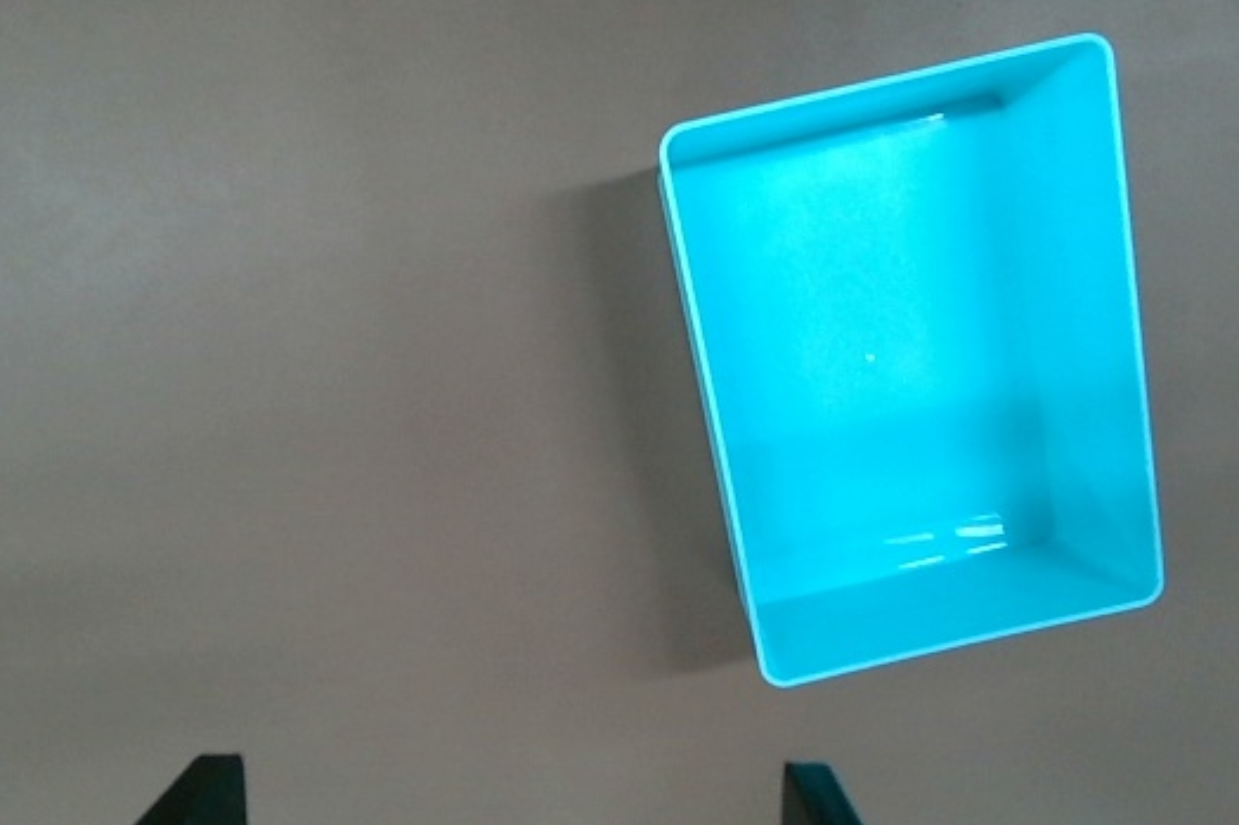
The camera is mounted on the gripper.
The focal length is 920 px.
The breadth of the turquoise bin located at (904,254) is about 25.1 centimetres.
